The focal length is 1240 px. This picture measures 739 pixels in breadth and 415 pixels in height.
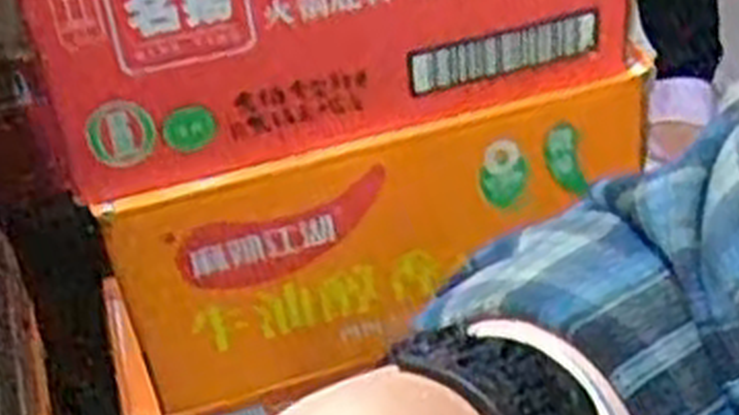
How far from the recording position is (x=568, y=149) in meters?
0.97

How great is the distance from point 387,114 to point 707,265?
61.1 cm

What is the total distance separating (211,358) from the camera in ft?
3.24

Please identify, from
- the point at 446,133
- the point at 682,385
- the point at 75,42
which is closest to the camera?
the point at 682,385

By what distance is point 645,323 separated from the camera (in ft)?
0.96

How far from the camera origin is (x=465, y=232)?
97.9 cm

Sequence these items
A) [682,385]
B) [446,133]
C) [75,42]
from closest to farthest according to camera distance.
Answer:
[682,385], [75,42], [446,133]

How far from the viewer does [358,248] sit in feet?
3.13

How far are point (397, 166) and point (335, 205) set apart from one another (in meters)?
0.06

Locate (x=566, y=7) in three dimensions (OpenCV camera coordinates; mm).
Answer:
(144, -146, 895)

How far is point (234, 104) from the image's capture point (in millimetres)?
864

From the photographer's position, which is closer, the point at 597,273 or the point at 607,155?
the point at 597,273

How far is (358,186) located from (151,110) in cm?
16.8

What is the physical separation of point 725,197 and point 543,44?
62.1 cm

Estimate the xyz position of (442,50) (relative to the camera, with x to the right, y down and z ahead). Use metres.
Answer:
(0.053, -0.112, 0.882)

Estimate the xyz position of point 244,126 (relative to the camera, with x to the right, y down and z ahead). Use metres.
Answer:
(-0.089, -0.058, 0.884)

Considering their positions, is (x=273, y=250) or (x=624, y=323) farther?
(x=273, y=250)

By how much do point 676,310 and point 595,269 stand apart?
2.1 centimetres

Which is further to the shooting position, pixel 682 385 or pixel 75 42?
pixel 75 42

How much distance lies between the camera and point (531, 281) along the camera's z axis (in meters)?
0.30

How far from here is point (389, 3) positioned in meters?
0.84

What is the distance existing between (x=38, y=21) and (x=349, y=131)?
0.23 meters

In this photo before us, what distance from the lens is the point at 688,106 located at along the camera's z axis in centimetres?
180.4
